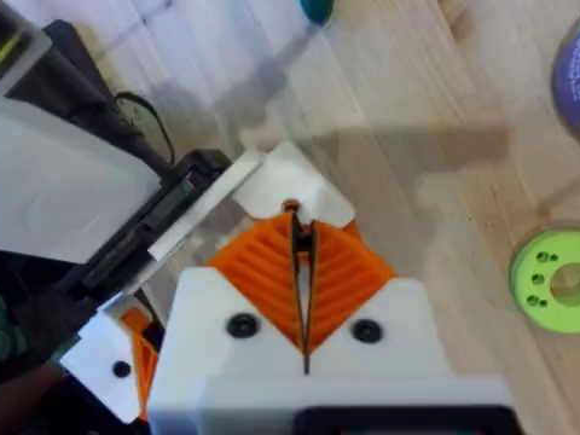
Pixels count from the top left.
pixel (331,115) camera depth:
38.3 cm
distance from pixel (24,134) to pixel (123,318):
13.4 cm
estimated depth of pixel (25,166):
15.8 cm
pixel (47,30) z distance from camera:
39.7 cm
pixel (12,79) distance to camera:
12.7 cm
